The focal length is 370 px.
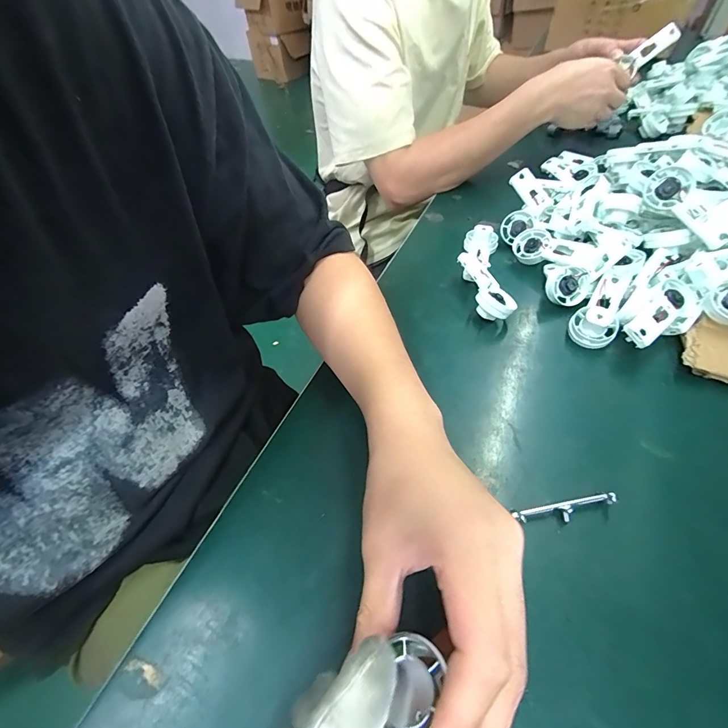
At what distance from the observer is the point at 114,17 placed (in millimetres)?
174

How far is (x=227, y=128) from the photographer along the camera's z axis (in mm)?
237

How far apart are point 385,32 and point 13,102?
501 mm

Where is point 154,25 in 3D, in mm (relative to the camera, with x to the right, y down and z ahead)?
(-110, -177, 191)

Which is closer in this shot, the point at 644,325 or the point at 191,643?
the point at 191,643

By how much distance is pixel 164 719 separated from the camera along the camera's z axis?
0.204 m

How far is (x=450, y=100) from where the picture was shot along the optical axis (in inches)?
28.38

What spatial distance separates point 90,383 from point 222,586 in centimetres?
17.3

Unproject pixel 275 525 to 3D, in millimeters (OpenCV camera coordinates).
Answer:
(-65, 118, 266)

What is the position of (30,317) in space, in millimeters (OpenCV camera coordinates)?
(-182, -25, 200)

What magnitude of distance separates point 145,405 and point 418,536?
271 mm

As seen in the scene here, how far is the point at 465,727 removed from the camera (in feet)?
0.415

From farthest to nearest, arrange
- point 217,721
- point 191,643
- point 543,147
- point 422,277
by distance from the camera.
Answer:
1. point 543,147
2. point 422,277
3. point 191,643
4. point 217,721

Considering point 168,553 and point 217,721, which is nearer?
point 217,721

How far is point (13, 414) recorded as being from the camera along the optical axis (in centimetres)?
22.9

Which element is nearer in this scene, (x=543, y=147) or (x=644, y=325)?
(x=644, y=325)

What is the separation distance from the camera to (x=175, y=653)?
0.731ft

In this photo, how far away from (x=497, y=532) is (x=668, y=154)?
0.494 metres

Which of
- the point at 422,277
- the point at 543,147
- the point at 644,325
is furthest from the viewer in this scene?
the point at 543,147

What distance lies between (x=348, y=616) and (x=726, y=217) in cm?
49.8

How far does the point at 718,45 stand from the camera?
682 millimetres

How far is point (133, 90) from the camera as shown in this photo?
0.188 metres

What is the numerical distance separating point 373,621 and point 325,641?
0.076 metres
